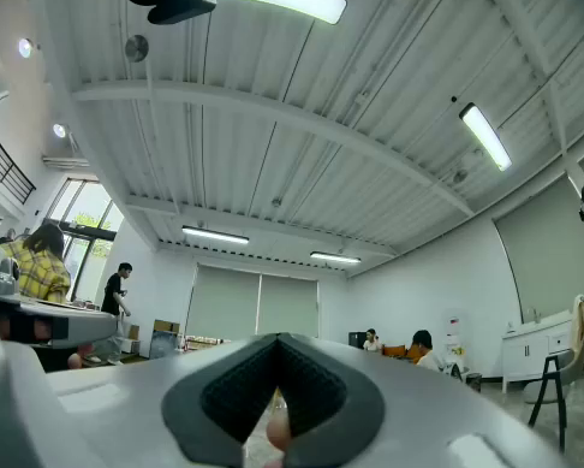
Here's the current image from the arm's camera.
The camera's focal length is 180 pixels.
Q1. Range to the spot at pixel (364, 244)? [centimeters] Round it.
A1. I'd say 364cm.

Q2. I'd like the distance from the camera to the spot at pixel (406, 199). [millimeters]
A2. The depth is 2499mm.

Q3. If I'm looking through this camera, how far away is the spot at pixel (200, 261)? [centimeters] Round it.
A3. 422cm from the camera.

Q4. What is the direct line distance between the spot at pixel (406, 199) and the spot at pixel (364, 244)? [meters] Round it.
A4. About 1.38m, straight-line.

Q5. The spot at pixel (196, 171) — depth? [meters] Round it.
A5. It's 2.05m away.

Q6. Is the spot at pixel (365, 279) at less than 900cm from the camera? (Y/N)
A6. Y

